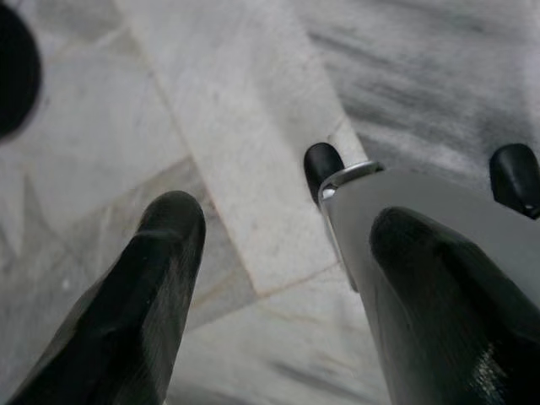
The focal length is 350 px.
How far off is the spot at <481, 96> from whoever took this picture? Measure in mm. Close to 571 mm.
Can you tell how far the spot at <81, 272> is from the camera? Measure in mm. Somewhere near 729 mm.
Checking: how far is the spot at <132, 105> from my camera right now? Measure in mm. I'd estimate 658 mm.
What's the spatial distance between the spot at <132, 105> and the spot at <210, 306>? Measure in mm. Straight line: 422 mm.
